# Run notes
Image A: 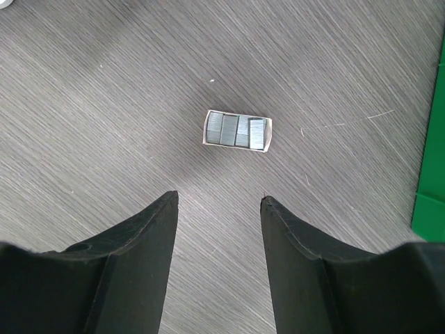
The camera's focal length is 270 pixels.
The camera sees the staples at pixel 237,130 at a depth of 24.5 cm.
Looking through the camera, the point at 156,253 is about 10.3 cm away.
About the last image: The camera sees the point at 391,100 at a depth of 26.0 cm.
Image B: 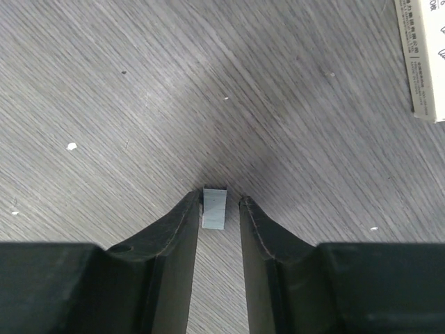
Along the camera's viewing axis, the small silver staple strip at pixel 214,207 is 15.1 cm out.
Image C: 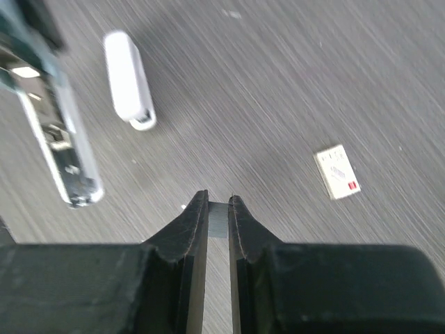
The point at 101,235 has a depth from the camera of 32.0 cm.
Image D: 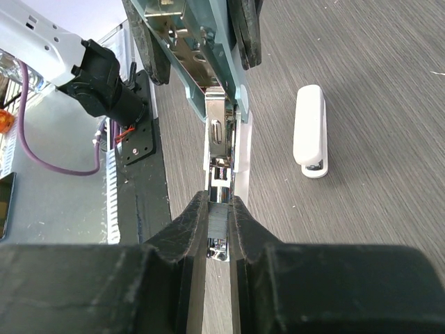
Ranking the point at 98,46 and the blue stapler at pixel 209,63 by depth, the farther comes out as the point at 98,46.
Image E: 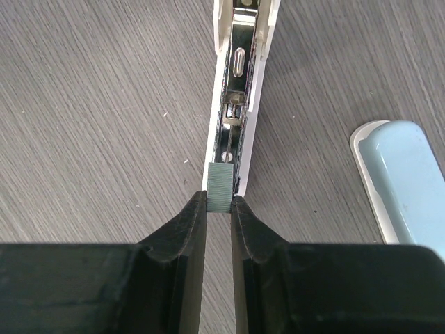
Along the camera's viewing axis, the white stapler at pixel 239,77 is 14.2 cm out.
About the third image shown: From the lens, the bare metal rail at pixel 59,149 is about 18.0 cm away.
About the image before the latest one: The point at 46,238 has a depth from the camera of 51.8 cm.
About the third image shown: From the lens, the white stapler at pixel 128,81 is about 27.7 cm away.
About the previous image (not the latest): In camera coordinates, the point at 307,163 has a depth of 28.3 cm.
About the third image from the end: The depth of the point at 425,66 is 31.6 cm.
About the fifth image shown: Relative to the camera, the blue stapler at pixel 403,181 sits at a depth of 14.1 cm.
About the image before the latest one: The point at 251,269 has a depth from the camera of 4.4 cm.
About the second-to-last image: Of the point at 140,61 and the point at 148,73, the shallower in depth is the point at 148,73.
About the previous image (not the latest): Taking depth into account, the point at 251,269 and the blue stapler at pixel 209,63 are 9.1 cm apart.
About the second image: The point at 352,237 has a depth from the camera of 15.9 cm.
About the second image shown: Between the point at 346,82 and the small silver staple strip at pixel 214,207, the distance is 9.1 cm.
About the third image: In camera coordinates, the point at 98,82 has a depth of 33.1 cm.
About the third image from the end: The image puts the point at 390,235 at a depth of 30.7 cm.
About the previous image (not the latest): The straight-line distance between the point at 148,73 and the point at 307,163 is 21.3 cm.
